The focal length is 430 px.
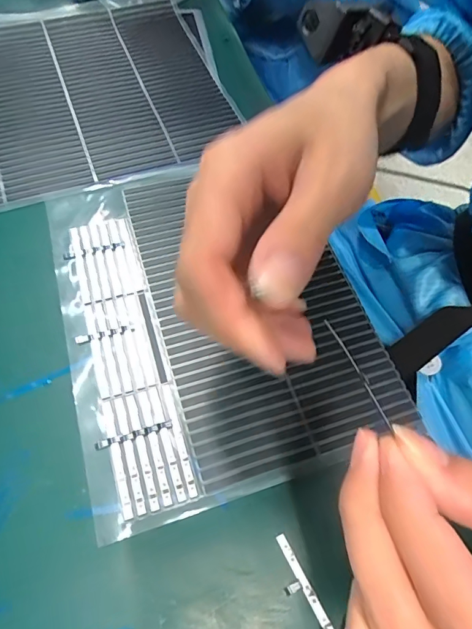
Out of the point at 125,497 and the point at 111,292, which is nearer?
the point at 125,497

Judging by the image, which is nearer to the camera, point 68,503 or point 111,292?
point 68,503

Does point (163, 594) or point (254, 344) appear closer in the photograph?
point (254, 344)

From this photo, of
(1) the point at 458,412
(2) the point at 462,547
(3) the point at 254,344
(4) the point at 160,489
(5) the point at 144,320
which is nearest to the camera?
(2) the point at 462,547

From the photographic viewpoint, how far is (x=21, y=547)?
19.8cm

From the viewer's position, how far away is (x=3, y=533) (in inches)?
7.87

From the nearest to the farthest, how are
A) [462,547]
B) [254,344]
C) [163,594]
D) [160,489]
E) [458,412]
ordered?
1. [462,547]
2. [254,344]
3. [163,594]
4. [160,489]
5. [458,412]

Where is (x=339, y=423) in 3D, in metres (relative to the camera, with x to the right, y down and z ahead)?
(0.057, 0.060, 0.236)

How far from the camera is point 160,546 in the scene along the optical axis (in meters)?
0.203

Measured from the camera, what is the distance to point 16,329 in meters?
0.253

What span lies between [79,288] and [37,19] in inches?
11.92

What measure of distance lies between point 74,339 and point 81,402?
39 millimetres

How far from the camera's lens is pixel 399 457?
0.411 feet

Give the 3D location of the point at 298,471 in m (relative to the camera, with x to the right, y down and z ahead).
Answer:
(0.032, 0.081, 0.221)

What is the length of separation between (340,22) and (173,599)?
321 millimetres

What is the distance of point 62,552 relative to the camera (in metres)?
0.199

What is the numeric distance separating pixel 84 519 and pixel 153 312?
0.117 m

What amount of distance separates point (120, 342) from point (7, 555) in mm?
116

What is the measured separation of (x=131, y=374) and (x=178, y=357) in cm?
2.8

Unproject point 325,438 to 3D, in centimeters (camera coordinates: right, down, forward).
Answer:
(4.8, 6.7, 23.1)

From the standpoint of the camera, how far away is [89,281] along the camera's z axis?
27.1 centimetres

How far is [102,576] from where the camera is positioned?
0.640 feet

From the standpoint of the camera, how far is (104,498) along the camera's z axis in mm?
211
